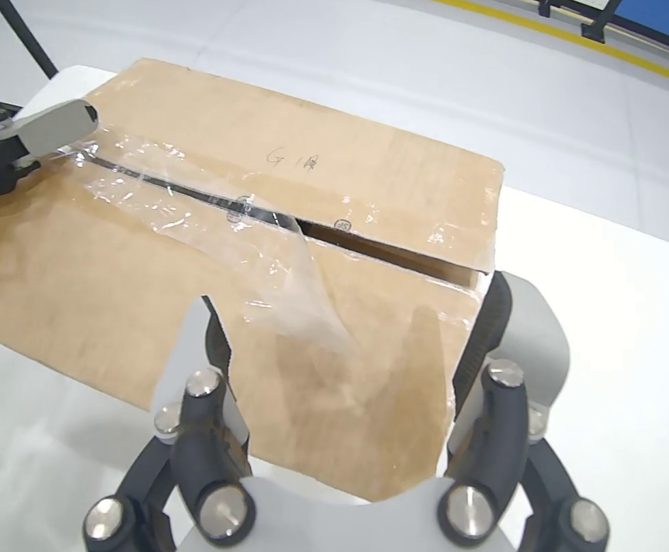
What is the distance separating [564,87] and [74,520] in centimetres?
208.1

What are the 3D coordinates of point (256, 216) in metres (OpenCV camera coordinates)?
(-0.048, -0.031, 0.202)

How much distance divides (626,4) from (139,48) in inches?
97.17

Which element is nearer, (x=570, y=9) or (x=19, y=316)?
(x=19, y=316)

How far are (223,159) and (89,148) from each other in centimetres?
9.1

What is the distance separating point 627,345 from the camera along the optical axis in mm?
356

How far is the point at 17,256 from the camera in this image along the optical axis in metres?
0.206

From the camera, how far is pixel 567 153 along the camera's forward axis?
1.283 metres

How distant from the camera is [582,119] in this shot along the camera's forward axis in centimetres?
137.7

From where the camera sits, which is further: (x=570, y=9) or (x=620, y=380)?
(x=570, y=9)

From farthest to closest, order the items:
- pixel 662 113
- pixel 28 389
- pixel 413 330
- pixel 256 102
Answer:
pixel 662 113, pixel 28 389, pixel 256 102, pixel 413 330

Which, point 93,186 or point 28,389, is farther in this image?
point 28,389

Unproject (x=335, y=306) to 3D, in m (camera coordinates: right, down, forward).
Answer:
(-0.001, 0.021, 0.184)

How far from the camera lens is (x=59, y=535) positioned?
287 mm

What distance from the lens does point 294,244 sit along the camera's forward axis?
0.637ft

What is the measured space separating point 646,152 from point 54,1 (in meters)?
3.001

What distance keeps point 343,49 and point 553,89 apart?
3.326 ft

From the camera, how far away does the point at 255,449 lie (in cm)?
17.0

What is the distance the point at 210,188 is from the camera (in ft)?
0.696

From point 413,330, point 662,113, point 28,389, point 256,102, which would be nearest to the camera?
point 413,330

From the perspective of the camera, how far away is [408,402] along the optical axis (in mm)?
169

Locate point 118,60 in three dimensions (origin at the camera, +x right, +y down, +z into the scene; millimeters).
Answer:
(-952, -934, 1462)

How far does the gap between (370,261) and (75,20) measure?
2.280m
